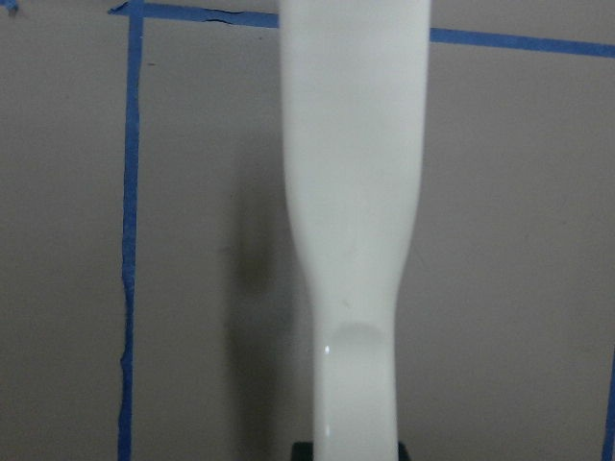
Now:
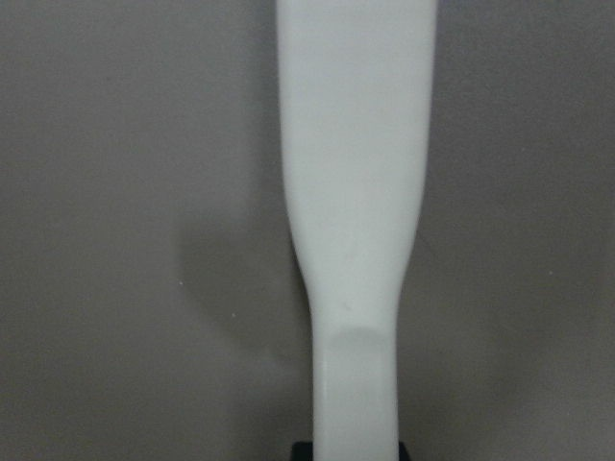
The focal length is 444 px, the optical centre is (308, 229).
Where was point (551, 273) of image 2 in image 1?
[530, 354]
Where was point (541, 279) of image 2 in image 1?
[527, 357]
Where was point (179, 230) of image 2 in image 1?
hidden
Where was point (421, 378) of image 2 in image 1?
[475, 411]
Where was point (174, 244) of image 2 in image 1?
hidden
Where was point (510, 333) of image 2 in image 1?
[515, 384]
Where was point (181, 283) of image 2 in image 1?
hidden
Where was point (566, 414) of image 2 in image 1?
[541, 422]
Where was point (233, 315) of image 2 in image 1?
hidden
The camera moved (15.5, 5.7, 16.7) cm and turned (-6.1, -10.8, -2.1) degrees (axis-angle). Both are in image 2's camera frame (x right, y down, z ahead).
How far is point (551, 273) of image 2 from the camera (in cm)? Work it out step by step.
Same point in image 1: (530, 354)
Lens distortion: small
With the camera's turn undone = (530, 354) rotated by (6.1, 10.8, 2.1) degrees = (634, 326)
Disparity in x = 634 - 551 = 83 px
Pixels from centre = 634 - 308 = 326 px
Depth = (focal length · move right - pixels from centre · move ahead) / disparity = (444 · 15.5 - 326 · 16.7) / 83 = (6882 - 5444.2) / 83 = 1437.8 / 83 = 17.3 cm
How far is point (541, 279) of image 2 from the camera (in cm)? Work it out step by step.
Same point in image 1: (527, 357)
Lens distortion: small
With the camera's turn undone = (527, 357) rotated by (6.1, 10.8, 2.1) degrees = (630, 329)
Disparity in x = 630 - 541 = 89 px
Pixels from centre = 630 - 308 = 322 px
Depth = (focal length · move right - pixels from centre · move ahead) / disparity = (444 · 15.5 - 322 · 16.7) / 89 = (6882 - 5377.4) / 89 = 1504.6 / 89 = 16.9 cm
